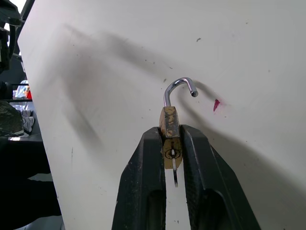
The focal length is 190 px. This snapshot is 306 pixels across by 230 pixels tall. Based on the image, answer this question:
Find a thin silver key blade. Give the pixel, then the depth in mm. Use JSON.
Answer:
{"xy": [175, 175], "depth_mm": 91}

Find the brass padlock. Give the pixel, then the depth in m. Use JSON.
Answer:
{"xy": [169, 122], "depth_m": 0.095}

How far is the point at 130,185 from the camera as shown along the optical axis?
0.064m

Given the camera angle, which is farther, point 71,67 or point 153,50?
point 71,67

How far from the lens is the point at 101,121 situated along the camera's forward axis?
0.160m

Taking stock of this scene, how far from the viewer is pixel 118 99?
0.499 feet

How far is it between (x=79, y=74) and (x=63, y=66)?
53 millimetres

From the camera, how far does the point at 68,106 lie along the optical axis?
20.8 cm

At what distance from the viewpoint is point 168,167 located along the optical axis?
9.5cm

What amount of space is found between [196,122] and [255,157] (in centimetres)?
3.4

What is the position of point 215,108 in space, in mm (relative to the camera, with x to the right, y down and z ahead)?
(35, -4, 101)

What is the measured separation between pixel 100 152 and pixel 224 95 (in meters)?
0.103

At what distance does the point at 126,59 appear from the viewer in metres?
0.159

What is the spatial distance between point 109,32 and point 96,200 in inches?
6.05

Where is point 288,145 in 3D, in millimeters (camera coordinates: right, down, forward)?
(57, 13, 77)

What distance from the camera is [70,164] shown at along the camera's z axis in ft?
0.578

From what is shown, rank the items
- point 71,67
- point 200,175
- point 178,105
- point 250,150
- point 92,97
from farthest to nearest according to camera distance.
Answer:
point 71,67, point 92,97, point 178,105, point 250,150, point 200,175

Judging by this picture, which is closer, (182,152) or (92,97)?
(182,152)

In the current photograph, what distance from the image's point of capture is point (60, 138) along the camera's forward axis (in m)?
0.201
